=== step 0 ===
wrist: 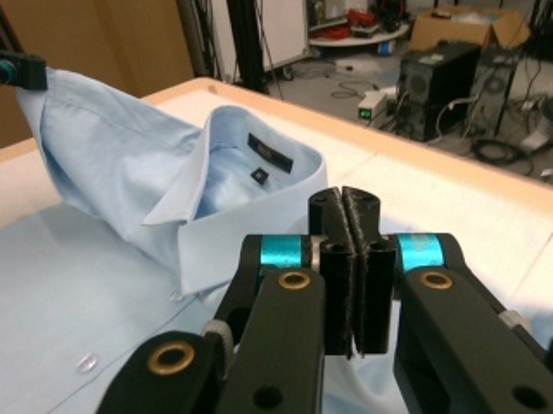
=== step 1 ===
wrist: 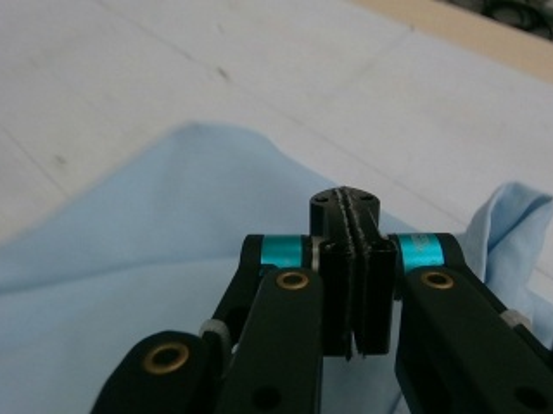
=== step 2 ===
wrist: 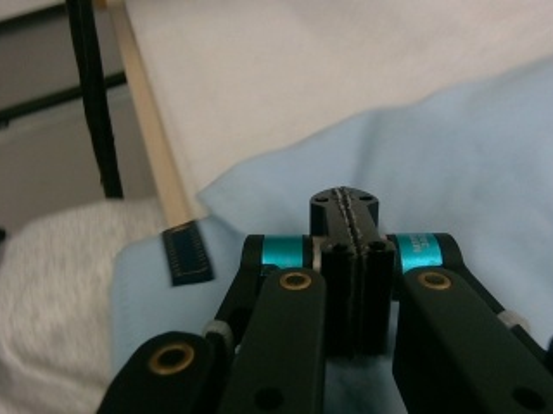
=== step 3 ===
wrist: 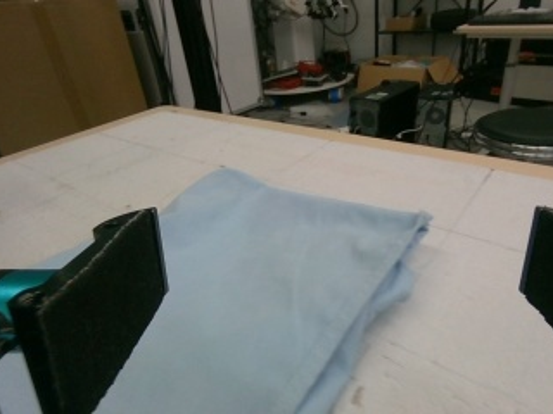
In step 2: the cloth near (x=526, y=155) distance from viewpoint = 0.15 m
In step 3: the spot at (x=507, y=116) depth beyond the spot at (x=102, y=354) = 1.03 m
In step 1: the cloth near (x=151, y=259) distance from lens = 0.19 m
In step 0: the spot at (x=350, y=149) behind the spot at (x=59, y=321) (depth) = 0.16 m
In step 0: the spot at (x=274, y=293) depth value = 0.07 m
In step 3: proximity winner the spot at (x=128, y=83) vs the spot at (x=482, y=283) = The spot at (x=482, y=283)
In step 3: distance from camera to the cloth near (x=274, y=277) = 0.27 m
